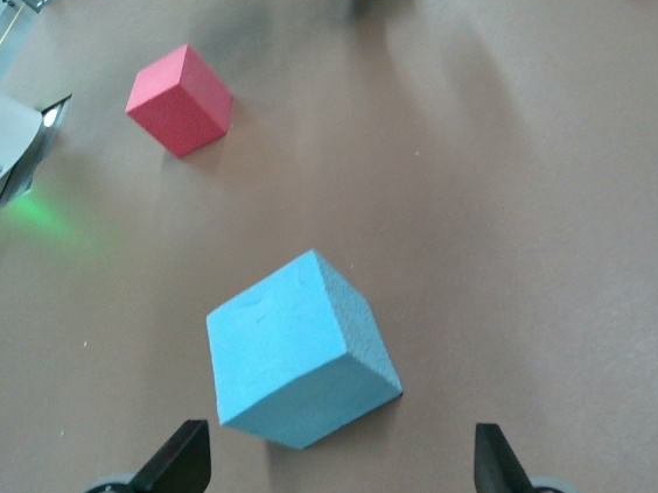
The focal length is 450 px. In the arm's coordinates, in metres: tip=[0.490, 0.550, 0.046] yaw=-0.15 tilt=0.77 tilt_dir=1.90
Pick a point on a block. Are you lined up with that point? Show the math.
Block: pixel (301, 365)
Spot straight below the gripper: (402, 455)
Gap right in the image ≈ -0.018 m
Gap up in the image ≈ 0.027 m
Image right, in the arm's axes = (cos(yaw), sin(yaw)) = (cos(-0.15), sin(-0.15)) = (0.989, -0.149)
Image up, in the arm's axes = (-sin(yaw), cos(yaw)) = (0.149, 0.989)
Move = gap right × image right + gap up × image up = -0.018 × (0.989, -0.149) + 0.027 × (0.149, 0.989) = (-0.014, 0.029) m
Target = tip + move = (0.490, 0.550) + (-0.014, 0.029) = (0.476, 0.579) m
Length of the move = √((-0.014)² + 0.029²) = 0.032 m
Lined up (within 0.02 m)? 0.032 ≥ 0.02, so no
